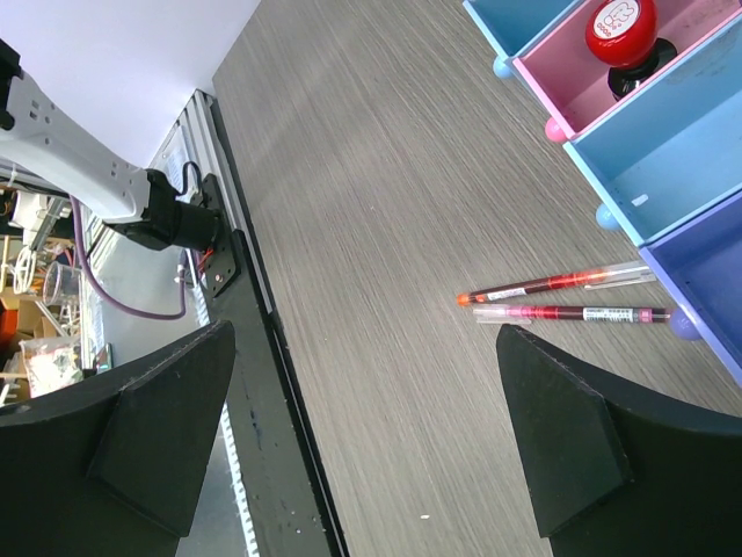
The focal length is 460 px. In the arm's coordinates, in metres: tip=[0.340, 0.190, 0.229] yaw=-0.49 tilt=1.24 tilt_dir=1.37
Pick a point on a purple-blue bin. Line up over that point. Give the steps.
Purple-blue bin: at (697, 260)
Going straight down, the gripper lands at: (569, 367)
Error right in the image ≈ 0.082 m
Error up in the image ≈ 0.059 m
Image right, in the arm's axes = (cos(yaw), sin(yaw)) = (cos(-0.49), sin(-0.49)) = (0.882, -0.471)
Image up, in the arm's axes = (-sin(yaw), cos(yaw)) = (0.471, 0.882)
Move = error right × image right + error up × image up = 0.082 × (0.882, -0.471) + 0.059 × (0.471, 0.882) = (0.100, 0.013) m
Target = tip + move = (0.340, 0.190) + (0.100, 0.013) = (0.440, 0.203) m
Length of the move = √(0.100² + 0.013²) = 0.101 m
Lined up before the move (within 0.02 m)? 0.101 ≥ 0.02, so no
